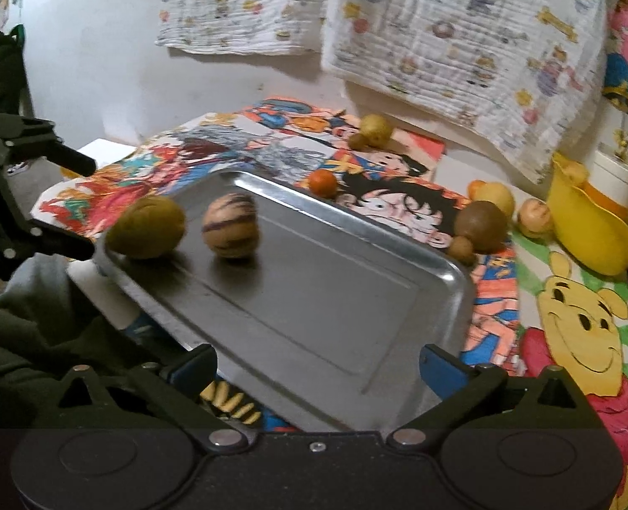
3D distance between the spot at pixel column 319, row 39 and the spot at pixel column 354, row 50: 11.2 centimeters.
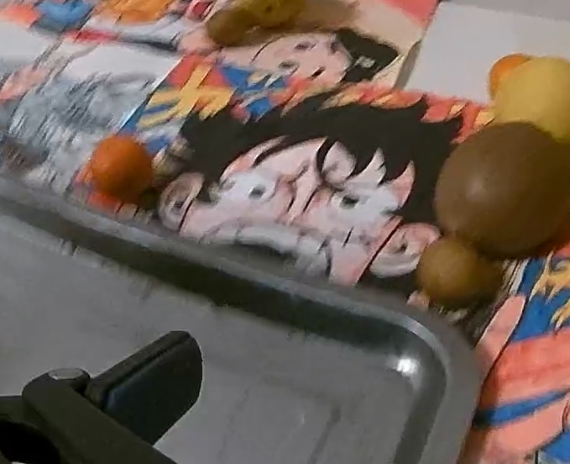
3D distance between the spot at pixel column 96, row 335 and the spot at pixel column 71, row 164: 12.3 centimeters.
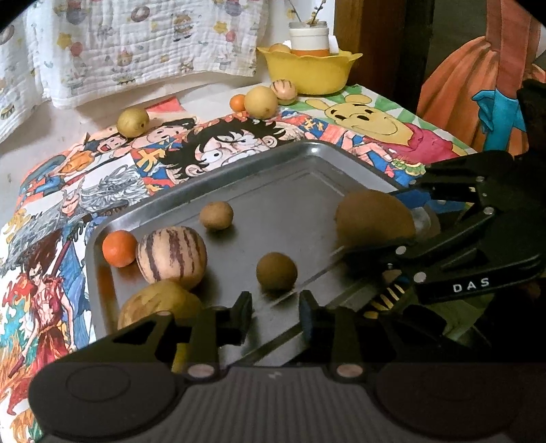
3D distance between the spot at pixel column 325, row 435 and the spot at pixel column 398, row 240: 13.7 centimeters.
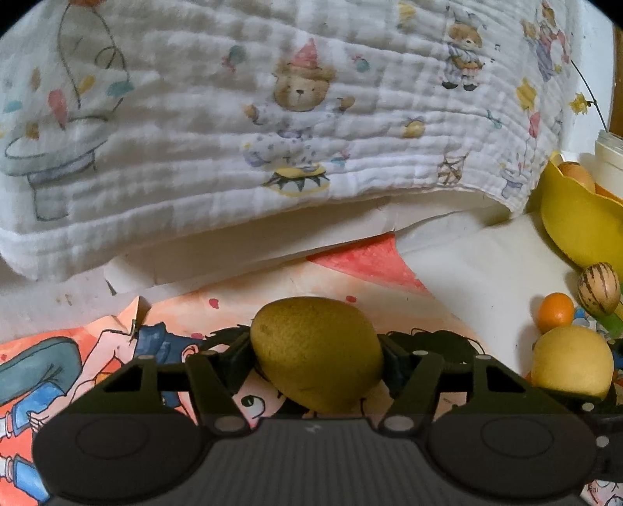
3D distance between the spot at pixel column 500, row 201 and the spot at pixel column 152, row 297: 29.6 centimeters.
